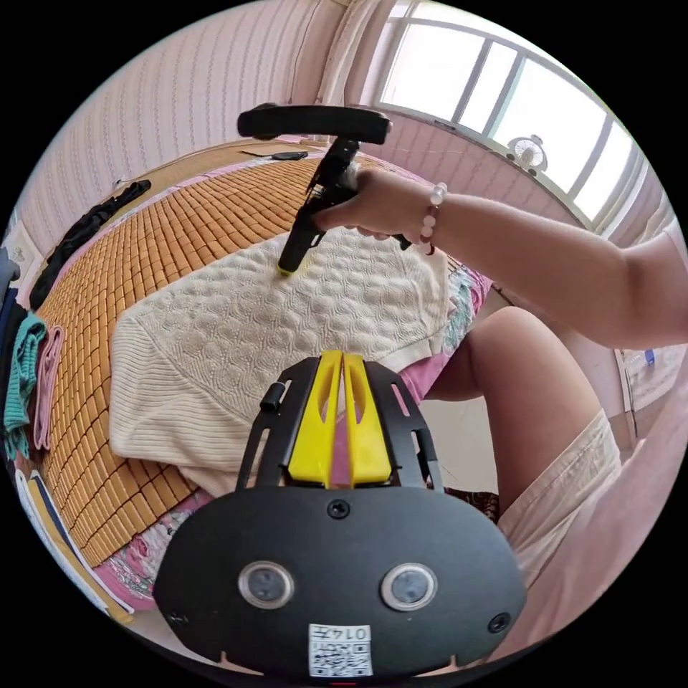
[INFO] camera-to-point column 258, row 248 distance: 358 millimeters
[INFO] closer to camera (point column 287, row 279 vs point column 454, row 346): point column 287, row 279
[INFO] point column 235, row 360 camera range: 274 millimeters
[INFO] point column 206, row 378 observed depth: 253 millimeters
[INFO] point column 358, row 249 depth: 404 millimeters
